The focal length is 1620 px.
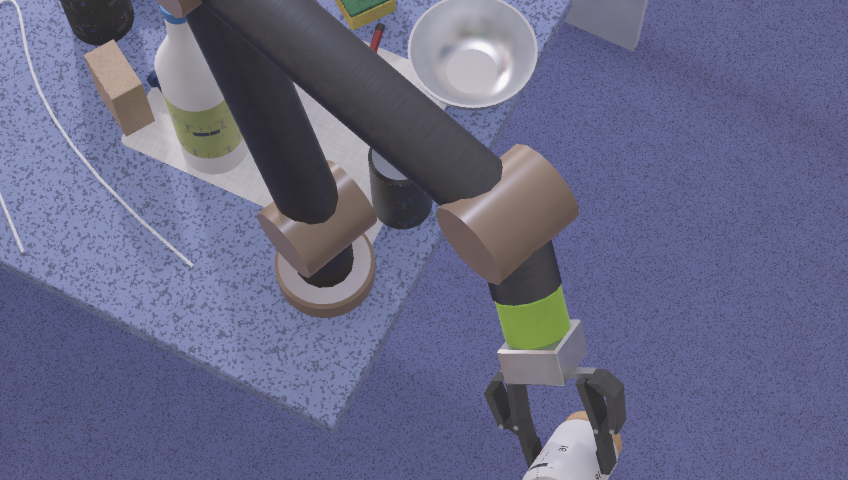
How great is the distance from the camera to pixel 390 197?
168.3 centimetres

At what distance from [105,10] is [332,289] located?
40.8 cm

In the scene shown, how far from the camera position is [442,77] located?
1828 millimetres

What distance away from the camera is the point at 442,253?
2408 mm

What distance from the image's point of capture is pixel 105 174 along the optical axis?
1.790 meters

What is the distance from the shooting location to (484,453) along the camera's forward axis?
228.8cm

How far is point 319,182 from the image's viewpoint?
153.3 cm

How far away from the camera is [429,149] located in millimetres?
1312

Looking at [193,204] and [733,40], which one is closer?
[193,204]

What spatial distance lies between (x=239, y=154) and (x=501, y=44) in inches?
12.71

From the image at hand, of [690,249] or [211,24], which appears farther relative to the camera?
[690,249]

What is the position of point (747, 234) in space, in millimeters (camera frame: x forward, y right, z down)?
(2416, 482, -8)

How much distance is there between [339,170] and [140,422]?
85.9 cm

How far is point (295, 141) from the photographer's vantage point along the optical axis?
148.0 cm

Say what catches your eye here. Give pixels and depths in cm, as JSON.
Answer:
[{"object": "box", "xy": [119, 87], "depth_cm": 173.1}, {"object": "bowl", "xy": [472, 52], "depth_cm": 184.1}]

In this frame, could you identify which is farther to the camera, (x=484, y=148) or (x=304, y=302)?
(x=304, y=302)

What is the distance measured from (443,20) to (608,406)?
60.8cm

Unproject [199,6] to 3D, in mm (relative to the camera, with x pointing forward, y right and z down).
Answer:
(1334, -185, -192)
